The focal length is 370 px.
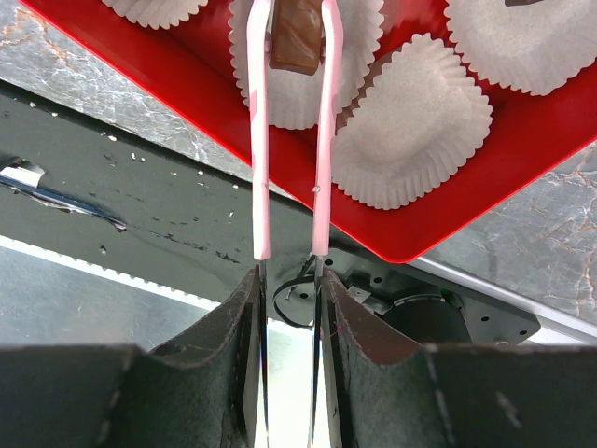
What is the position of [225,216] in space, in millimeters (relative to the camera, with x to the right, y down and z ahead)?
(-48, -6, 245)

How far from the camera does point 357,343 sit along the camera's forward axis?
74mm

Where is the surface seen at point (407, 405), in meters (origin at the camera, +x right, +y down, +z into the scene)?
(0.013, 0.021, 0.043)

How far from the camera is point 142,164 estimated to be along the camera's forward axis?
0.731 feet

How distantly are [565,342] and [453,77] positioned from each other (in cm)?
28.1

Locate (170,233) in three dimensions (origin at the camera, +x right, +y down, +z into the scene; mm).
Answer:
(-89, 6, 255)

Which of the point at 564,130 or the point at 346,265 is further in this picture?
the point at 346,265

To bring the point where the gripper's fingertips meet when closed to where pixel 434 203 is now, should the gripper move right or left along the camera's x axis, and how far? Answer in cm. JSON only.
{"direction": "right", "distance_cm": 7.2}

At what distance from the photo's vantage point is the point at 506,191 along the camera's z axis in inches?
5.89

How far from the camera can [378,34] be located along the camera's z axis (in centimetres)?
14.6

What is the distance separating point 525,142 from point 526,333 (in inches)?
8.51

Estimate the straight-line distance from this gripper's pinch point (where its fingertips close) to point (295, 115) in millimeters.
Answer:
86

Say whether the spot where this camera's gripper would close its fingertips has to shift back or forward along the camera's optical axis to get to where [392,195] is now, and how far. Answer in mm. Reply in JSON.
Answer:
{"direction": "forward", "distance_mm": 59}

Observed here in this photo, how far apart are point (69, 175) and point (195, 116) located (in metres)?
0.14

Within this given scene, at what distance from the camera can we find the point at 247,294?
112mm

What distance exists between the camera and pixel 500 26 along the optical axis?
0.17m

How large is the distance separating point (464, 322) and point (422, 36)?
7.39 inches

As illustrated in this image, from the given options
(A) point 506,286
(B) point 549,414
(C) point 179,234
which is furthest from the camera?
(A) point 506,286

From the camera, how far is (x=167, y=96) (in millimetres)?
133

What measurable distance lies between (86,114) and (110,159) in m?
0.03

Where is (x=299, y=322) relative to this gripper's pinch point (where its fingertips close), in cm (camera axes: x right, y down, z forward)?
(0.5, 5.9, 14.9)

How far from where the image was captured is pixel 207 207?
24.1cm

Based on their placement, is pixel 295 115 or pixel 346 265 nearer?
pixel 295 115

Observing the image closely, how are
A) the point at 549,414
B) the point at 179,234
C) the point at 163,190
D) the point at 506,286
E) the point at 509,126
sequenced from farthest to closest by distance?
the point at 506,286
the point at 179,234
the point at 163,190
the point at 509,126
the point at 549,414

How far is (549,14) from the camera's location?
163 mm

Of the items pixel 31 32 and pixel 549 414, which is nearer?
pixel 549 414

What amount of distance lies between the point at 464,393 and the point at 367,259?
0.758ft
